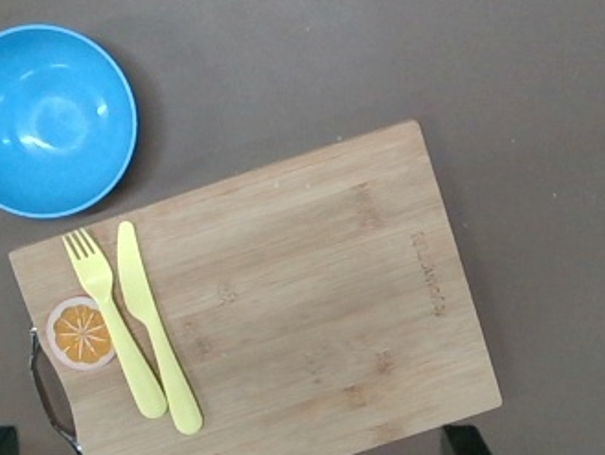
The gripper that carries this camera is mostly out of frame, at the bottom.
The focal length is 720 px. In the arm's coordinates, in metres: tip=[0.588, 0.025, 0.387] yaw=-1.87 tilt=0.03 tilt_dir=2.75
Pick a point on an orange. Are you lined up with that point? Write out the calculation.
Orange: at (79, 339)
Where the gripper would land: (264, 193)
Error right in the picture ≈ -0.143 m
Error up in the picture ≈ -0.109 m
Picture right, in the arm's axes = (cos(yaw), sin(yaw)) = (cos(-1.87), sin(-1.87)) = (-0.295, -0.956)
Picture up, in the arm's axes = (-sin(yaw), cos(yaw)) = (0.956, -0.295)
Move = error right · picture right + error up · picture up = -0.143 · (-0.295, -0.956) + (-0.109) · (0.956, -0.295) = (-0.062, 0.169) m
New position = tip + move = (0.588, 0.025) + (-0.062, 0.169) = (0.526, 0.194) m
Length of the move = √((-0.062)² + 0.169²) = 0.180 m
Lined up (within 0.02 m)? 0.180 ≥ 0.02, so no
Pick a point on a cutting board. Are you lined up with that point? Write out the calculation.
Cutting board: at (309, 282)
Where the gripper would land: (264, 193)
Error right in the picture ≈ 0.033 m
Error up in the picture ≈ -0.069 m
Picture right, in the arm's axes = (cos(yaw), sin(yaw)) = (cos(-1.87), sin(-1.87)) = (-0.295, -0.956)
Picture up, in the arm's axes = (-sin(yaw), cos(yaw)) = (0.956, -0.295)
Move = error right · picture right + error up · picture up = 0.033 · (-0.295, -0.956) + (-0.069) · (0.956, -0.295) = (-0.076, -0.011) m
New position = tip + move = (0.588, 0.025) + (-0.076, -0.011) = (0.512, 0.014) m
Length of the move = √((-0.076)² + (-0.011)²) = 0.077 m
Lined up (within 0.02 m)? 0.077 ≥ 0.02, so no
